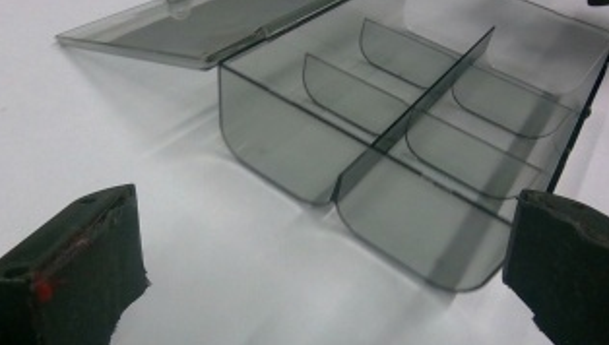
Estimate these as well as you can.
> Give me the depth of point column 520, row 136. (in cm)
About 23.3 centimeters.
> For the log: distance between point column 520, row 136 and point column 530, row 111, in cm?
About 2.8 centimeters.
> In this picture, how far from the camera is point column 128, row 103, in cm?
About 20.8 centimeters.
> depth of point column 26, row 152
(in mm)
About 176 millimeters.
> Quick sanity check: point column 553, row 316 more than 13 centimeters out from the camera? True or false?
False.
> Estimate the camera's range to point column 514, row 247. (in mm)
About 93 millimeters.
